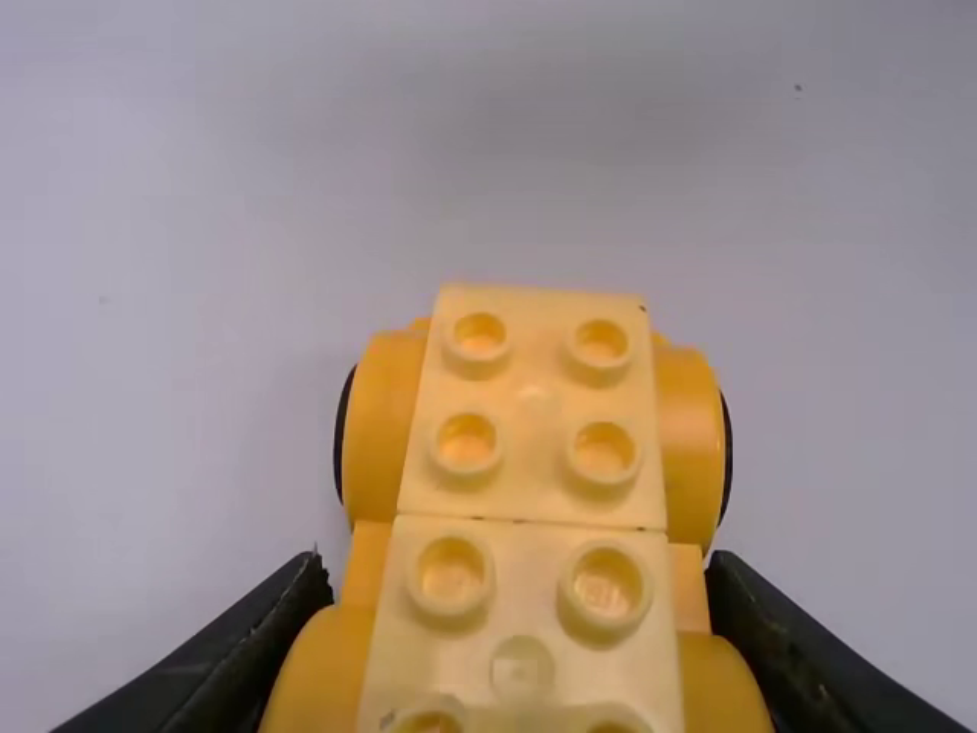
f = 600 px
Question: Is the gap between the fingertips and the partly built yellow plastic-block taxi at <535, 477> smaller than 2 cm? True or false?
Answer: False

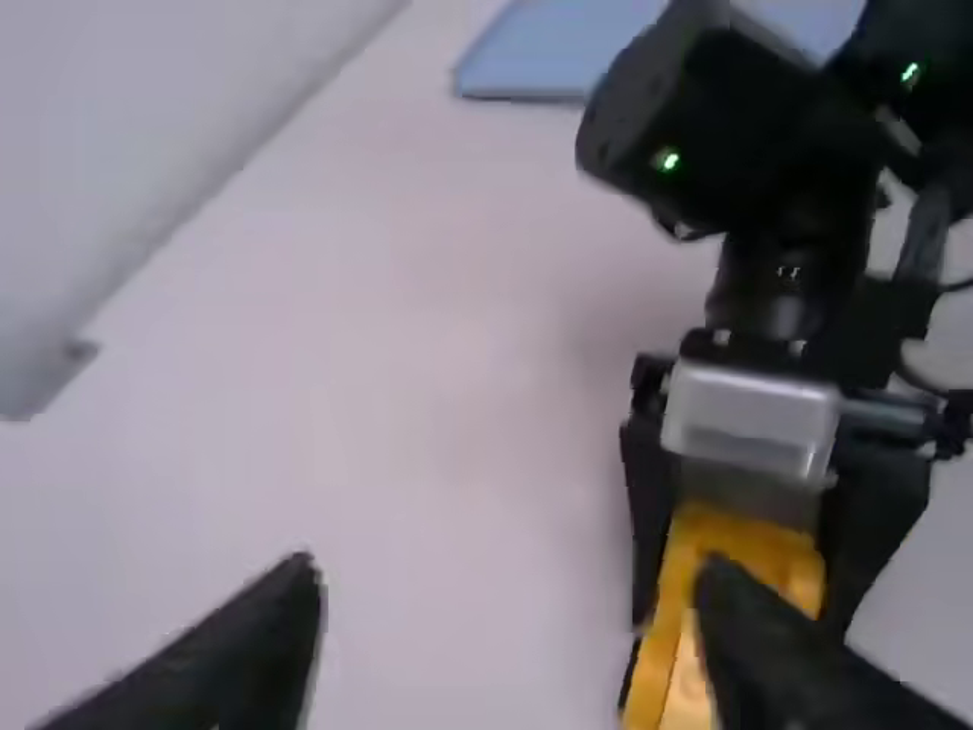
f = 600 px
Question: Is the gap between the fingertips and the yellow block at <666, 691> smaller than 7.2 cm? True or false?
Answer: False

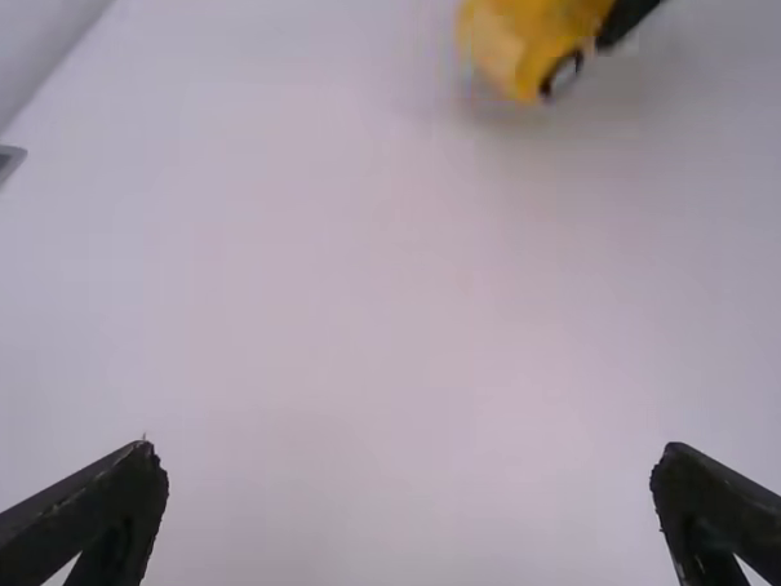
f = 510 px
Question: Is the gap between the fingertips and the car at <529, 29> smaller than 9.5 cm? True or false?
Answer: False

